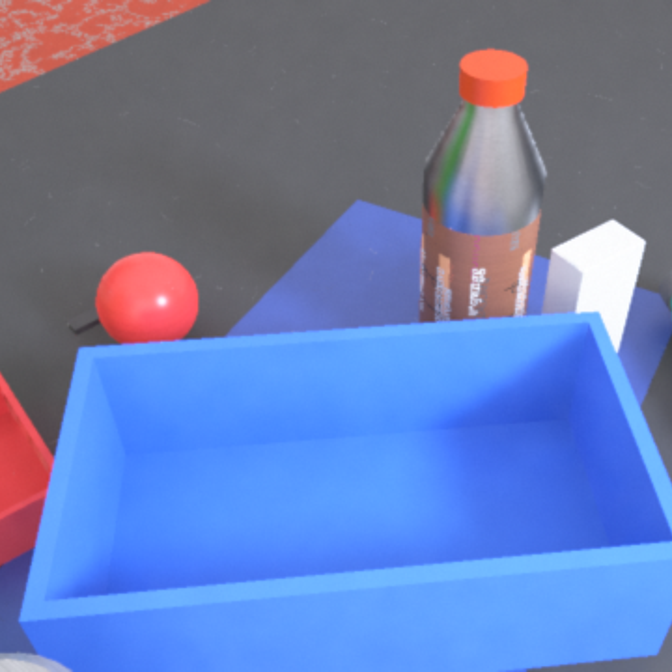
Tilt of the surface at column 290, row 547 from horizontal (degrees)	0°
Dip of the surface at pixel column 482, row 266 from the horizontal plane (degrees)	90°
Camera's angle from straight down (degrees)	46°
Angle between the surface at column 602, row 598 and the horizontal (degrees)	90°
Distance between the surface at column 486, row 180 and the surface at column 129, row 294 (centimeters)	21cm
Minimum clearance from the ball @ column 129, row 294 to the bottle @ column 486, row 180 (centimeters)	13cm
